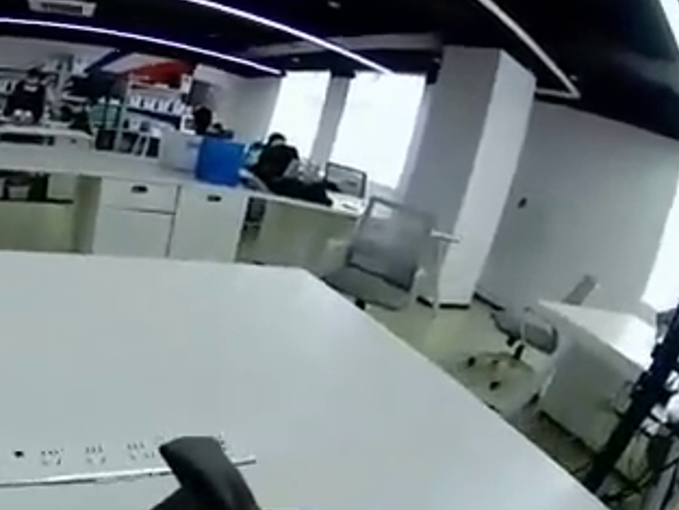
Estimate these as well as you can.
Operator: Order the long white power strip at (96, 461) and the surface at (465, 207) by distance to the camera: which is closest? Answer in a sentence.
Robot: Of the two, the long white power strip at (96, 461) and the surface at (465, 207), the one nearest the camera is the long white power strip at (96, 461).
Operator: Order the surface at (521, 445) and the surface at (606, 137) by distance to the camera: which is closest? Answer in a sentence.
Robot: Of the two, the surface at (521, 445) and the surface at (606, 137), the one nearest the camera is the surface at (521, 445).
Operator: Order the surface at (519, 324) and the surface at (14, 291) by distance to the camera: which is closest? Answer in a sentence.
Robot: Of the two, the surface at (519, 324) and the surface at (14, 291), the one nearest the camera is the surface at (14, 291).
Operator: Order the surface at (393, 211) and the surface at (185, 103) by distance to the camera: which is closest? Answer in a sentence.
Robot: Of the two, the surface at (393, 211) and the surface at (185, 103), the one nearest the camera is the surface at (393, 211).
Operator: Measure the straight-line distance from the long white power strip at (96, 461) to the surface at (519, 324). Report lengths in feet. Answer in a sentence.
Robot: Going straight from the long white power strip at (96, 461) to the surface at (519, 324) covers 9.8ft.
